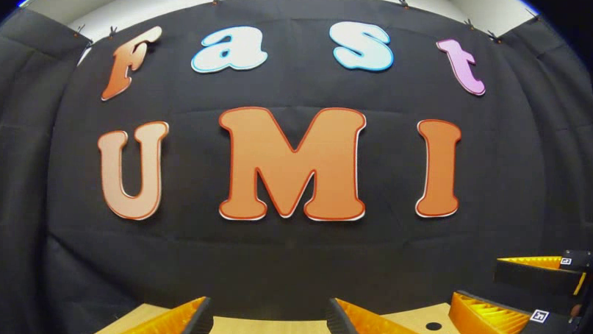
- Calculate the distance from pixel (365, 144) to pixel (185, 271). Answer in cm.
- About 67.4 centimeters
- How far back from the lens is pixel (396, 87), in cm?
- About 62.9 centimeters
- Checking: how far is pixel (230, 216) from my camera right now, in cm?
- About 59.2 centimeters
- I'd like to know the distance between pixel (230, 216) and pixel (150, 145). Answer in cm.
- About 34.1 centimeters
